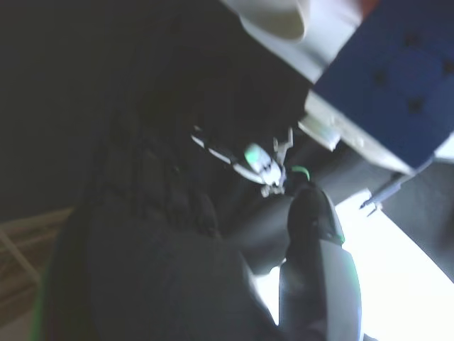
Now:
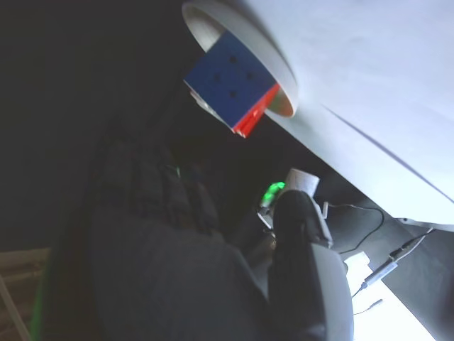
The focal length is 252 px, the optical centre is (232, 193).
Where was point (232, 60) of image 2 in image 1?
out of view
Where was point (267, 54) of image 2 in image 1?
out of view
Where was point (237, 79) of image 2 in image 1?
out of view
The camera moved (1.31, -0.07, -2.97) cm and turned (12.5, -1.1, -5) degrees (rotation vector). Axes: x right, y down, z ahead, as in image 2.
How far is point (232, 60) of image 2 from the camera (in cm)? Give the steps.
In image 1: out of view, so can't triangulate
Depth by eye ~ 25.1 cm
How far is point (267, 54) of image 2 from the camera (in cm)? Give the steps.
In image 1: out of view, so can't triangulate
Depth by eye ~ 21.3 cm
